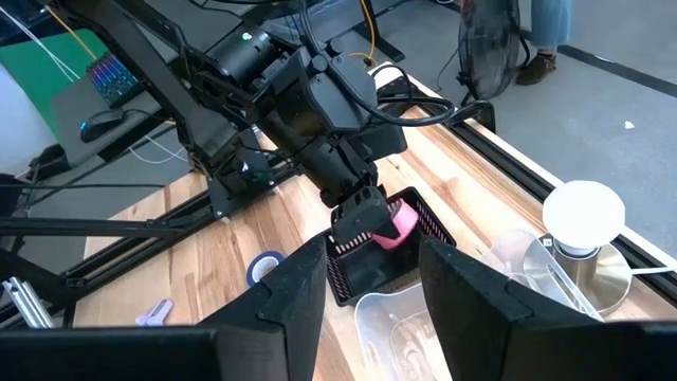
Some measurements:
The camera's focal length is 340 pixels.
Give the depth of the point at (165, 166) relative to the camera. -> About 238.6 cm.
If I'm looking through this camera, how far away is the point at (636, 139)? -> About 140.3 cm.
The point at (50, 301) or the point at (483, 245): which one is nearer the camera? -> The point at (483, 245).
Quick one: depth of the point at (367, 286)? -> About 43.5 cm.
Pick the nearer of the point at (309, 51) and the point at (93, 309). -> The point at (309, 51).
